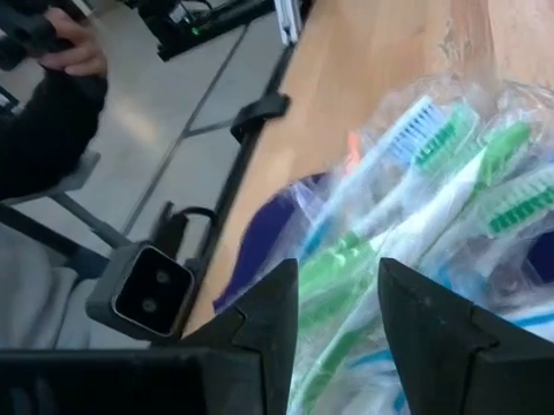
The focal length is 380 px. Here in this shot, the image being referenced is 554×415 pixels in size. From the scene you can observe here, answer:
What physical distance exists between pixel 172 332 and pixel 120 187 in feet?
7.838

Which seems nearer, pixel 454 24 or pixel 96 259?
pixel 454 24

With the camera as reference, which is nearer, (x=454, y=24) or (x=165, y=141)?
(x=454, y=24)

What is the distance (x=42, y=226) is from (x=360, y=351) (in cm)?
101.4

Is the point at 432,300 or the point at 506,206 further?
the point at 506,206

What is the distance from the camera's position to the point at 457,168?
0.403 ft

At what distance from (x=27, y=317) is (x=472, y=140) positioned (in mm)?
675

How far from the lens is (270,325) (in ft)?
0.216

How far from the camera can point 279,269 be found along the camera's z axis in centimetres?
9.6

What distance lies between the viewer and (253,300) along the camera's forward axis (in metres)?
0.077

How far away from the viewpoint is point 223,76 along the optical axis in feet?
8.965

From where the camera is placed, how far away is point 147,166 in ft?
7.928

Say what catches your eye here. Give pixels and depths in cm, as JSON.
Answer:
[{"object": "green toothbrush", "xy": [327, 283], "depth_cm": 13.4}]

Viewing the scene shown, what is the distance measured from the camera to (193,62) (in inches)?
127.10

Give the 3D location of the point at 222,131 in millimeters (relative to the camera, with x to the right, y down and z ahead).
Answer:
(-316, -441, 2204)

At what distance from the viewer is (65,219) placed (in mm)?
1045

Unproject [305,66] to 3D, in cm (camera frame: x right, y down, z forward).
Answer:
(2.8, -13.7, 36.2)

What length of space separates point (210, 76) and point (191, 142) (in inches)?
31.64
